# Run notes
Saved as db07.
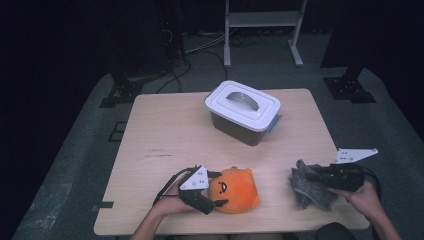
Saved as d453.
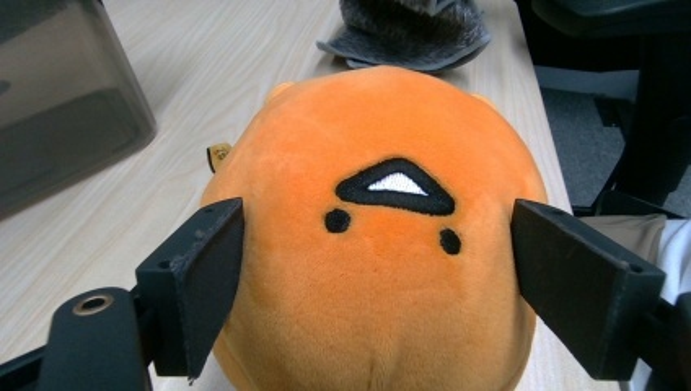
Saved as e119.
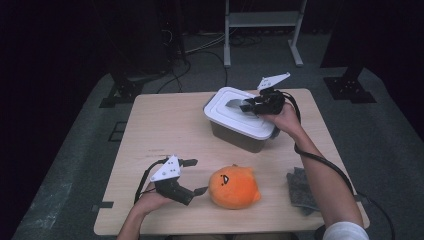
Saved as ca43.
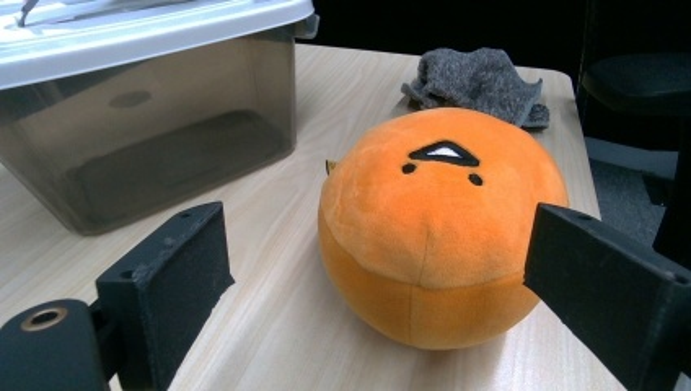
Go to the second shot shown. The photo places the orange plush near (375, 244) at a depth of 0.08 m.
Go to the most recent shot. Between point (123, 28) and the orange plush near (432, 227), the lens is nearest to the orange plush near (432, 227).
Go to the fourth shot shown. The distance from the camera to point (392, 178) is 0.14 m.
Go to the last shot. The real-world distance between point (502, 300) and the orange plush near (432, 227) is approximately 0.04 m.
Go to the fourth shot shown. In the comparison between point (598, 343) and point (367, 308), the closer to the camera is point (598, 343).
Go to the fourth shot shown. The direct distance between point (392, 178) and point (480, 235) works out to 0.04 m.
